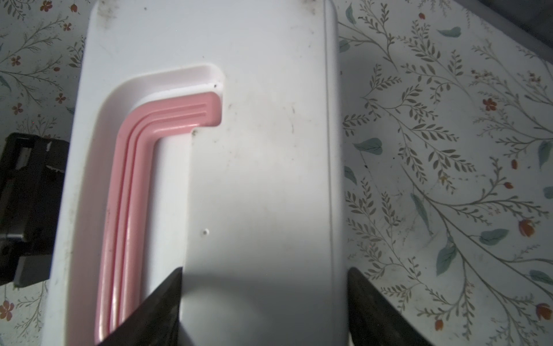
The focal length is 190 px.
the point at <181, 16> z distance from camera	10.3 cm
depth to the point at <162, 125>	10.0 cm
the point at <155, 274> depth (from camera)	9.6 cm
